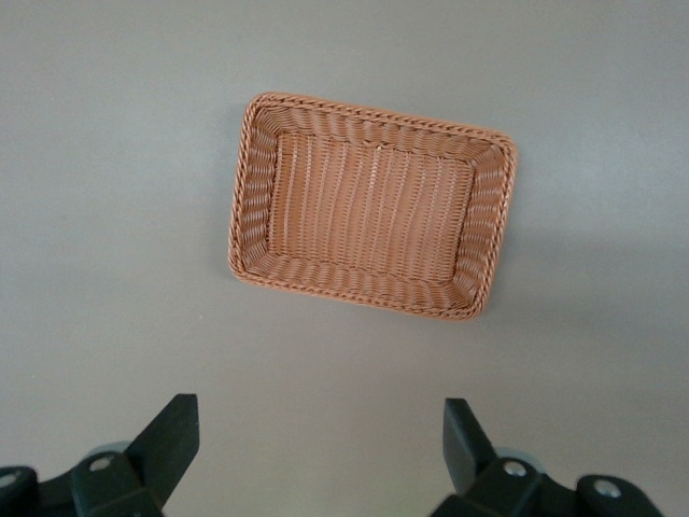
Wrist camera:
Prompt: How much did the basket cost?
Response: The photo doesn't show what the basket cost.

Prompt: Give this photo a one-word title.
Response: Basket

Prompt: Please report the distance between the lens and the spot at pixel (647, 102).
Response: Looks like 21.8in.

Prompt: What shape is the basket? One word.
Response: Rectangular

Prompt: I'm wondering how far the spot at pixel (647, 102) is from the spot at pixel (553, 410).
Response: I get 17.9in.

Prompt: What distance separates the table at pixel (320, 436) from the camera?
Response: Close to 25.8in.

